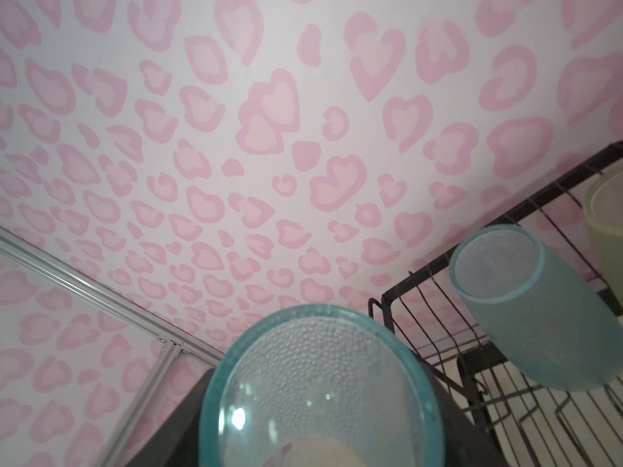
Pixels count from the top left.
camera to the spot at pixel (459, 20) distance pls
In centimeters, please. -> 26.7 centimeters
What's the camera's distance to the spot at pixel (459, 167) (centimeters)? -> 34.7 centimeters
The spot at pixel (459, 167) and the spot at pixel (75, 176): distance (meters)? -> 0.640 meters
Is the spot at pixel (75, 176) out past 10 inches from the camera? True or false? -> True
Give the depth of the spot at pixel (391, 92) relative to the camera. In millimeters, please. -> 315 millimeters
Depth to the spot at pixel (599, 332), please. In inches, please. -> 6.6 inches
